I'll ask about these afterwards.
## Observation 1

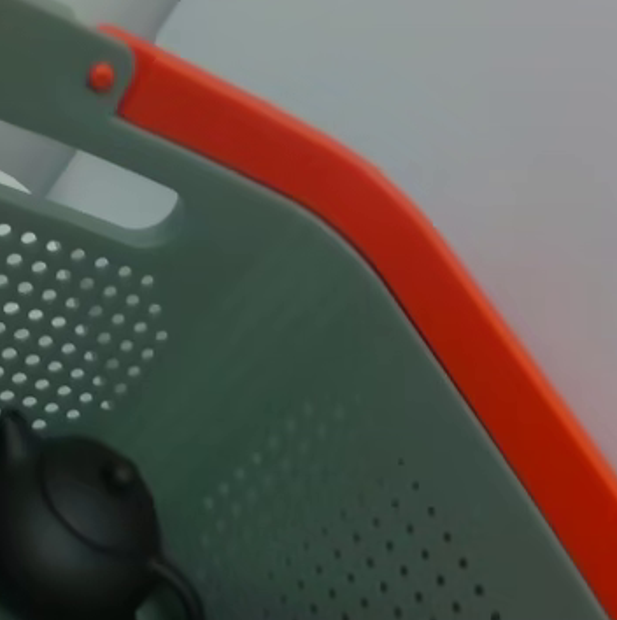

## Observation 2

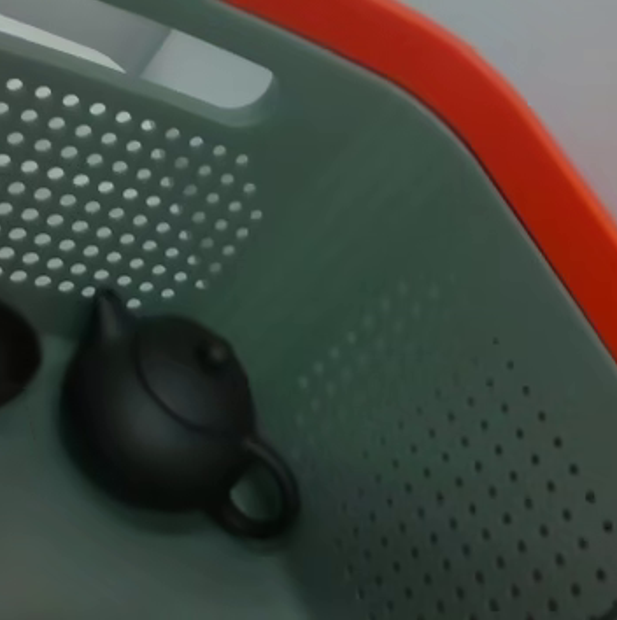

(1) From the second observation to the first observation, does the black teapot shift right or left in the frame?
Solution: left
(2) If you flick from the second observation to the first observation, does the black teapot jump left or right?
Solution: left
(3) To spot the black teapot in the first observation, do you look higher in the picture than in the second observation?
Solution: no
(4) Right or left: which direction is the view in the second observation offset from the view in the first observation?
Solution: left
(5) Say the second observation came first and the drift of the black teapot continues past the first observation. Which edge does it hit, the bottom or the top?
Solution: the bottom
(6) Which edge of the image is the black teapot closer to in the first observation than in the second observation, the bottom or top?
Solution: bottom
